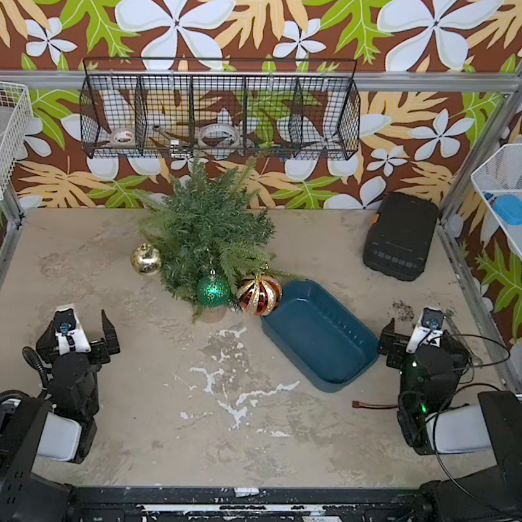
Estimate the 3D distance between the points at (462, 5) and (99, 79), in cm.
72.0
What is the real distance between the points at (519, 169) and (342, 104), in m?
0.414
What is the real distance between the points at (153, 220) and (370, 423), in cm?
58.3
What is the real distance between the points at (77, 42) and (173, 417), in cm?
76.9
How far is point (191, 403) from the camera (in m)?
0.906
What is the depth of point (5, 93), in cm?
94.6
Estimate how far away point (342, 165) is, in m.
1.157
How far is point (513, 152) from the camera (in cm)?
102.1
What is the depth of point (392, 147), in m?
1.110
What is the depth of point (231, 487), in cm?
82.2
